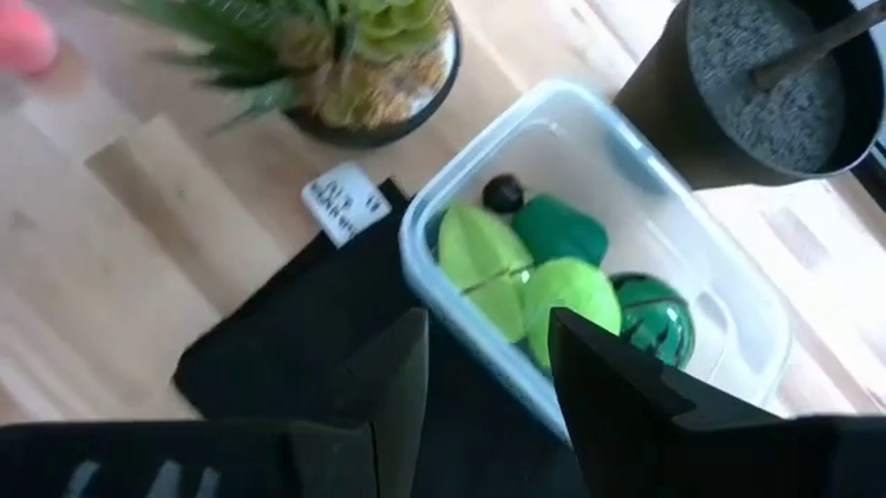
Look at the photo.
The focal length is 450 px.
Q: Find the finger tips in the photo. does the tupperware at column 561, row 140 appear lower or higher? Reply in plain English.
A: The tupperware at column 561, row 140 is higher in the photo.
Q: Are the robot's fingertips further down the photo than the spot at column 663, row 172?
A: Yes.
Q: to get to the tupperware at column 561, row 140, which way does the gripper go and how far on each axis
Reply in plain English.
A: Looks like 4.5 cm to the right, 2.8 cm up and 13.9 cm forward.
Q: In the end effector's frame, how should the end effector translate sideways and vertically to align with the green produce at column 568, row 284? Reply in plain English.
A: The sideways and vertical offset from the gripper's axis to the green produce at column 568, row 284 is 3.9 cm to the right and 2.6 cm down.
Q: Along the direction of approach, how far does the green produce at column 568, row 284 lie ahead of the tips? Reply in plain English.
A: Close to 8.0 cm.
